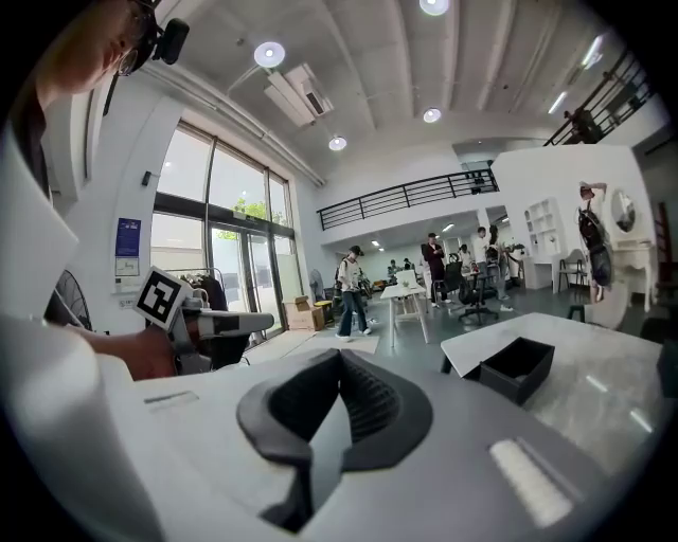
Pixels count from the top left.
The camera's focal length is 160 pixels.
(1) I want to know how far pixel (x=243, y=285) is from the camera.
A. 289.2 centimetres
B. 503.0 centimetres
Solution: A.
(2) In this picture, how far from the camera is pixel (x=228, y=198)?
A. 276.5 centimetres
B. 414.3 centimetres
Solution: A.
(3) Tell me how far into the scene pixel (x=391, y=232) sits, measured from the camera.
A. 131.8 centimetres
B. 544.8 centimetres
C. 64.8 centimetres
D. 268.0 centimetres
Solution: B.
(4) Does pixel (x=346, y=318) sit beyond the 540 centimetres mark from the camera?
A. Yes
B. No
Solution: B.
